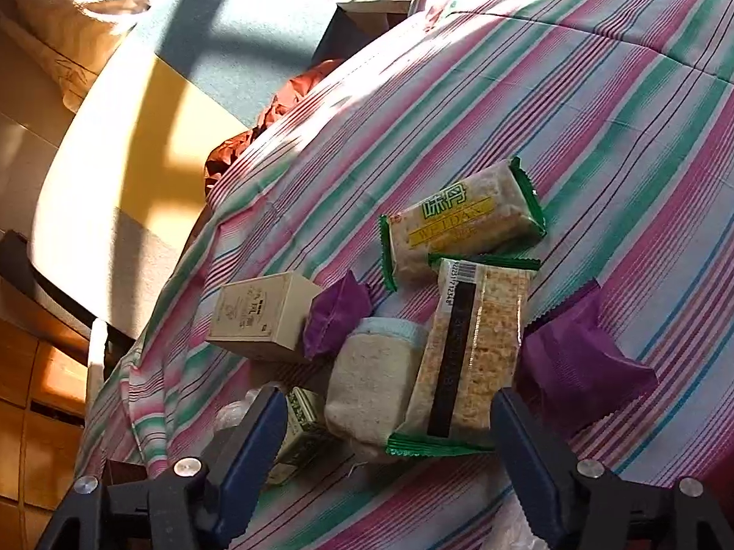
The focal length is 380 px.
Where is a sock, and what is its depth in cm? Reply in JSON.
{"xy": [372, 390], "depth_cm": 18.2}
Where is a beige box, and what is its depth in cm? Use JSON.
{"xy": [262, 314], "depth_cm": 24.6}
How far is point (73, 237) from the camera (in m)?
0.782
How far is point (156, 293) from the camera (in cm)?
95.6
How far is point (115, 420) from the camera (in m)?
0.487
